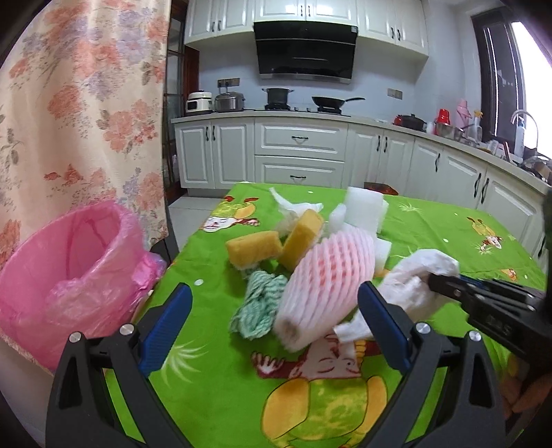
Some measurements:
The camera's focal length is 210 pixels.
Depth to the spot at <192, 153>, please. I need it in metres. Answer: 1.742 metres
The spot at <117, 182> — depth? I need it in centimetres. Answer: 41.7 centimetres
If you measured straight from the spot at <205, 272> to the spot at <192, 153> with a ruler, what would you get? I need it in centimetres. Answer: 178.7 centimetres
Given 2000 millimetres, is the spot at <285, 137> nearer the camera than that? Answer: Yes
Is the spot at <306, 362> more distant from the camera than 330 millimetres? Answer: No
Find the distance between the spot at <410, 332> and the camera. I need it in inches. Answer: 2.6 inches
